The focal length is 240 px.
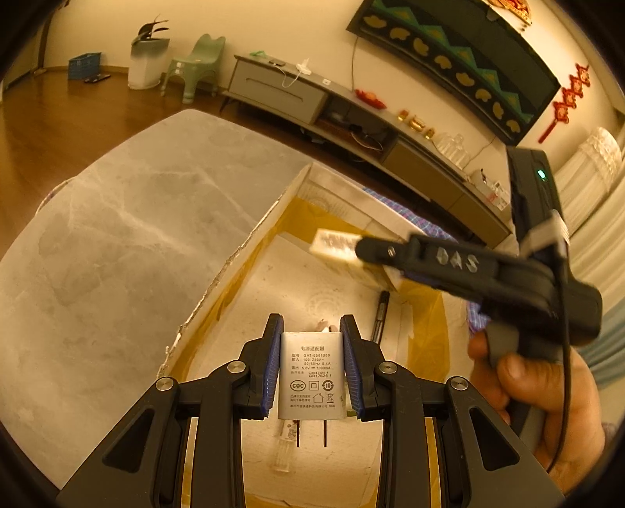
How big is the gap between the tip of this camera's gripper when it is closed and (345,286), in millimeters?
196

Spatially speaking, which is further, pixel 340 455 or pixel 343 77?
pixel 343 77

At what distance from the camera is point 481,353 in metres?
0.11

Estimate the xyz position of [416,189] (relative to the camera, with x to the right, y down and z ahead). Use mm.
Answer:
(693, -451, 1402)

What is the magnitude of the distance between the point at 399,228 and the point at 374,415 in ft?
0.73

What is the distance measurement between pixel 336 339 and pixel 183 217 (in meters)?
0.26

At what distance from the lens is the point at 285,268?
29.8 cm

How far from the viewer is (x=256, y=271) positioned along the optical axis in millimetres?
278

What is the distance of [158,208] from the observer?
0.27 m

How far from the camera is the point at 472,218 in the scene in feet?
4.61

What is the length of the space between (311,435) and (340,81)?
70.52 inches

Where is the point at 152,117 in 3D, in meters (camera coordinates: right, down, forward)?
(-1.003, -0.912, 1.105)

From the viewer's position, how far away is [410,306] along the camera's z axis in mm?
326

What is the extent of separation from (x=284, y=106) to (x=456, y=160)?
119.4cm

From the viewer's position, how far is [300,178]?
228 mm

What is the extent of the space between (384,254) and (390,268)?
0.01 metres

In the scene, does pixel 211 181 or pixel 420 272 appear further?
pixel 211 181

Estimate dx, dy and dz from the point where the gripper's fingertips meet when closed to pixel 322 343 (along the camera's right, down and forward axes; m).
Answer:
(0.006, 0.004, -0.024)

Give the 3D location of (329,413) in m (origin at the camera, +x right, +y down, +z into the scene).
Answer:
(0.009, 0.067, 0.089)

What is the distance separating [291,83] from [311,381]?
1.48 metres

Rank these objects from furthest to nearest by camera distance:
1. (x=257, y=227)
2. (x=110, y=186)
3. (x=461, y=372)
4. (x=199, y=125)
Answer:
(x=199, y=125) > (x=110, y=186) > (x=461, y=372) > (x=257, y=227)

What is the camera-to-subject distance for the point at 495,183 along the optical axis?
4.767ft

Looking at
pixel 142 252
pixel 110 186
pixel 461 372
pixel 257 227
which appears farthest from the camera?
pixel 110 186

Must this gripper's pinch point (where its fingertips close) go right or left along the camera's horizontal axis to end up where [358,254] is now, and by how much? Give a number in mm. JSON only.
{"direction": "right", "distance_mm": 37}

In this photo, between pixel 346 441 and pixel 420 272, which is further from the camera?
pixel 346 441

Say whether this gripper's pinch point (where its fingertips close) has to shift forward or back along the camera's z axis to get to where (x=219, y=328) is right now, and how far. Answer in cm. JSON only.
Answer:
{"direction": "forward", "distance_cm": 9.0}

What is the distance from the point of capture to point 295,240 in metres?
0.32
